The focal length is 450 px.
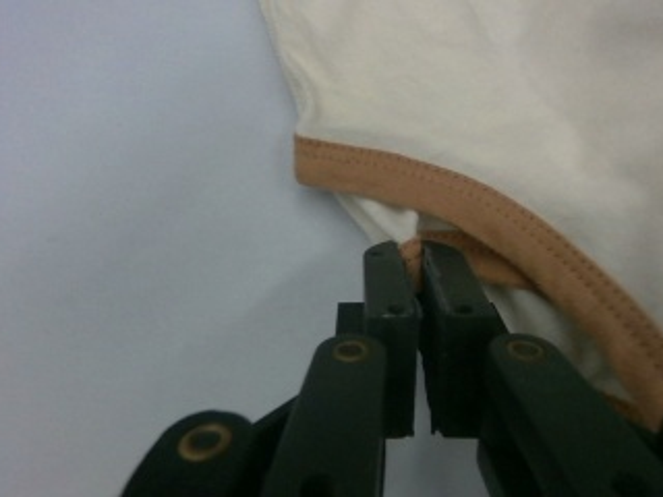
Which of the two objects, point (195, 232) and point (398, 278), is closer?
point (398, 278)

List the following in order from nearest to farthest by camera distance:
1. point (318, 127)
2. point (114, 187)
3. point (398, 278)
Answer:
point (398, 278) → point (318, 127) → point (114, 187)

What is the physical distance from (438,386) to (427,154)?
59 millimetres

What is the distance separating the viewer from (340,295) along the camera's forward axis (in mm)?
115

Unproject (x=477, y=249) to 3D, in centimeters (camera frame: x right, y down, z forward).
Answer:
(3.3, 0.0, 10.0)

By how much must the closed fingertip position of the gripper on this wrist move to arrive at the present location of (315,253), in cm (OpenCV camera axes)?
(-2.4, -0.6, 0.7)

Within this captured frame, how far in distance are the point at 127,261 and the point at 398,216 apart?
0.240 ft

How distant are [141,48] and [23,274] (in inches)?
2.88

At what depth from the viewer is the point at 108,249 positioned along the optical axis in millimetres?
126

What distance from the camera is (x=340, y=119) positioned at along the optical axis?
0.12m

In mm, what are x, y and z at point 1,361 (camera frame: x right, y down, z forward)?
(-83, 29, 121)

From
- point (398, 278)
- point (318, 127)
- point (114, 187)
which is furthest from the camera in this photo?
point (114, 187)

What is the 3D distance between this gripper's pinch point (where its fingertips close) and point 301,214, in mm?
34

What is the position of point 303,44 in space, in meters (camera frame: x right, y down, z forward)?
(-0.007, -0.055, 0.121)

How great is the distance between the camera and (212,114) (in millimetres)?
133

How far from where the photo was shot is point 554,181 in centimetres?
10.8

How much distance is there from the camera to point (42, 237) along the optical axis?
0.422 ft

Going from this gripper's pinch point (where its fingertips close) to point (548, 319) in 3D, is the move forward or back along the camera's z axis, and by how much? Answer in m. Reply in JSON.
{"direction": "back", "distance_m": 0.018}

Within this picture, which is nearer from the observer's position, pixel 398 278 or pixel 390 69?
pixel 398 278

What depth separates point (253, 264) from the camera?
0.12m

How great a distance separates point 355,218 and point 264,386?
0.05 metres

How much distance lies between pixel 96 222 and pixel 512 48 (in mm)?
127

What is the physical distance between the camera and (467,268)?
0.09 metres

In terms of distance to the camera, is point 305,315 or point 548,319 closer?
point 548,319

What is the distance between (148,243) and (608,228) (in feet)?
0.39

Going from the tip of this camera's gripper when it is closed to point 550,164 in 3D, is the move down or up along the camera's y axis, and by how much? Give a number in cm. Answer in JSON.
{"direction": "up", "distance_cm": 2.9}

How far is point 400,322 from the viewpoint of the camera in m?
0.07
